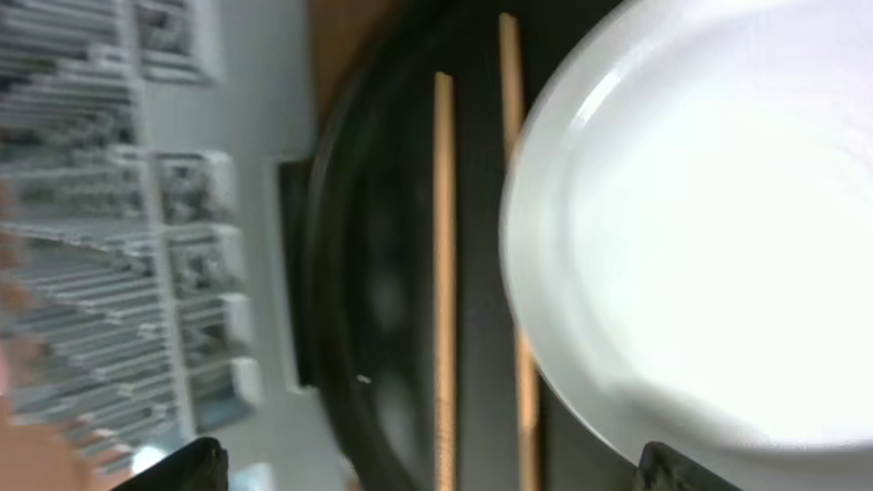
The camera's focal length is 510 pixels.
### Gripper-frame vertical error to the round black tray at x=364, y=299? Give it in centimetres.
6.9cm down.

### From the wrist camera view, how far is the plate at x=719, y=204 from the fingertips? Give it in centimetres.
14.9cm.

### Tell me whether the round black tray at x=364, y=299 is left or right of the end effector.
Left.

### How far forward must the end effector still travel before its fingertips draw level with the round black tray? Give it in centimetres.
20.7cm.

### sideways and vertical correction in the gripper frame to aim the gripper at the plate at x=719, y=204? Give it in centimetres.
10.4cm right, 2.1cm up.

